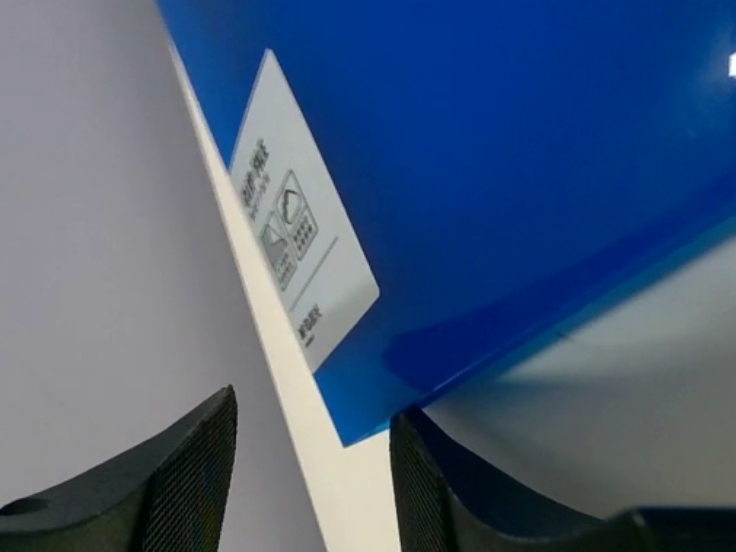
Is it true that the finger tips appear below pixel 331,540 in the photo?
No.
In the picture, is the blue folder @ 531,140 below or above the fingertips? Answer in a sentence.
In the picture, the blue folder @ 531,140 is above the fingertips.
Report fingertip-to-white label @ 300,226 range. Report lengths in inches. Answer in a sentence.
The white label @ 300,226 is 2.1 inches away.
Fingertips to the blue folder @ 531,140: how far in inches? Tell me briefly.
Roughly 3.3 inches.
